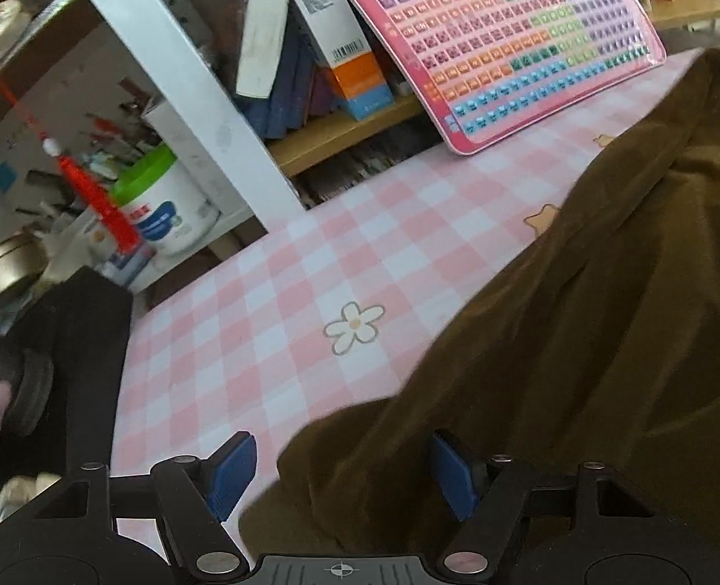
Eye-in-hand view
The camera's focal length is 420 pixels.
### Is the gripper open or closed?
The gripper is open.

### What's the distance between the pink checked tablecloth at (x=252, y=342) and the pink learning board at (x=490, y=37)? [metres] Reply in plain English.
0.316 meters or so.

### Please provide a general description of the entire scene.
A gripper is positioned over a surface with a pink and white checked covering, on which a large piece of brown fabric lies. Behind it are cluttered shelves holding various items, including a white container with a green lid. A pink board with rows of colorful squares leans against the shelving.

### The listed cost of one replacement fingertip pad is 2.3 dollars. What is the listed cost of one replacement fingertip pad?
2.3 dollars

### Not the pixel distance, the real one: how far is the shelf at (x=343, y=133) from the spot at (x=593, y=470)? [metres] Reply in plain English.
Approximately 0.339 meters.

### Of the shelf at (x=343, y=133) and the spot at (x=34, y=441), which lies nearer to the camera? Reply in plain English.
The spot at (x=34, y=441) is the nearer one.

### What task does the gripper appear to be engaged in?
The gripper appears to be handling a piece of brown fabric on a table.

